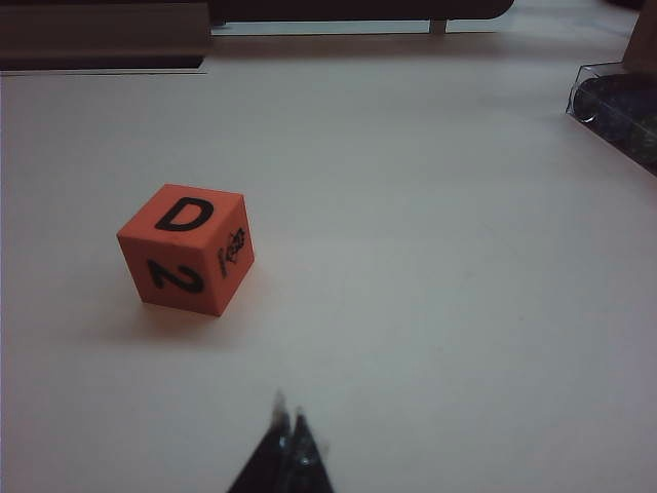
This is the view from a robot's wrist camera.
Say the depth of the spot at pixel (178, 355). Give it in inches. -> 9.8 in.
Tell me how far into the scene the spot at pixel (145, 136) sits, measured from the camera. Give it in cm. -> 44.8 cm.
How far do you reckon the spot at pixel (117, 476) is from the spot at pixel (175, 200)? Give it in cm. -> 14.3 cm.
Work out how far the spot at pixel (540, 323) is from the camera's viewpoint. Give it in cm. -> 26.4 cm.
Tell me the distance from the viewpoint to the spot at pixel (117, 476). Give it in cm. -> 19.9 cm.
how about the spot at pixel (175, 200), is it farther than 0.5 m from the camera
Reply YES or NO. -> NO.
